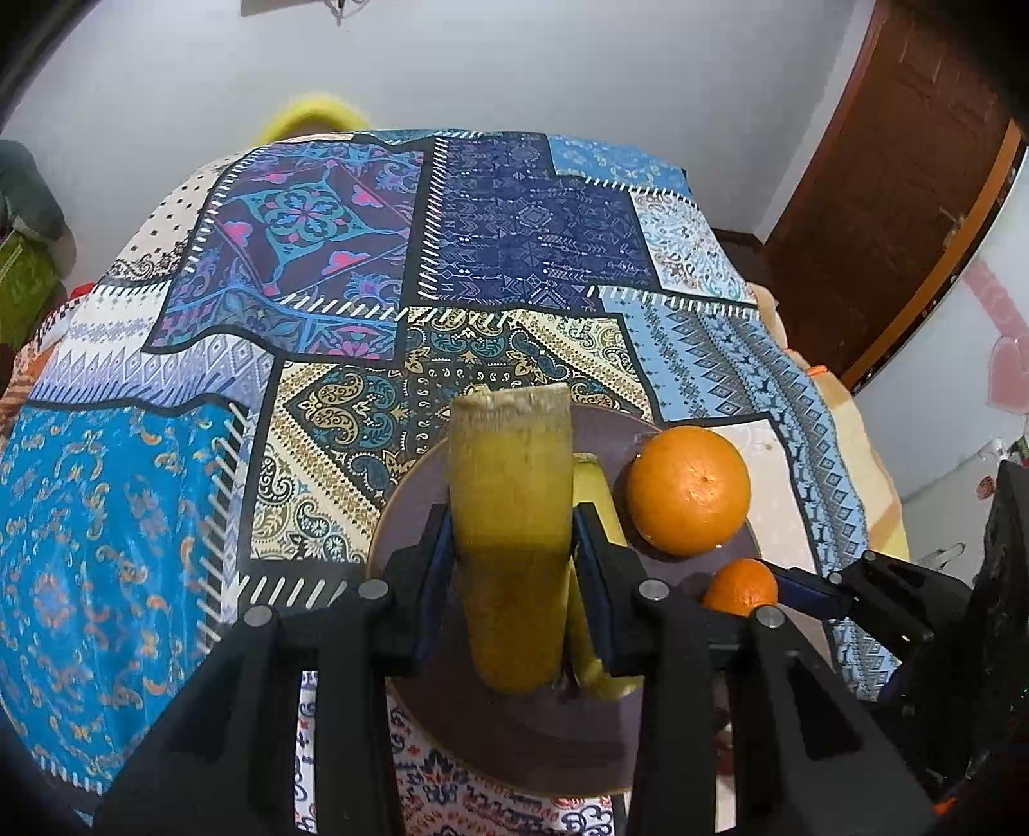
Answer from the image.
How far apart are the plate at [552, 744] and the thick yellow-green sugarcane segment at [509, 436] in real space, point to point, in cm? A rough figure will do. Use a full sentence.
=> The estimated distance from the thick yellow-green sugarcane segment at [509, 436] to the plate at [552, 744] is 13 centimetres.
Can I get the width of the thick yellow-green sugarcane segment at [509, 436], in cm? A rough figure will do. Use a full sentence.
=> Measured across, the thick yellow-green sugarcane segment at [509, 436] comes to 3 centimetres.
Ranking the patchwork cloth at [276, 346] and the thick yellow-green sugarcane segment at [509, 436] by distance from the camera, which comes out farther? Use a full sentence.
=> From the camera's viewpoint, the farther of the patchwork cloth at [276, 346] and the thick yellow-green sugarcane segment at [509, 436] is the patchwork cloth.
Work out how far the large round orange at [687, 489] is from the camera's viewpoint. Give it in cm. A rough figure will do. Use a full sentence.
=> From the viewpoint of this photo, the large round orange at [687, 489] is 16 centimetres away.
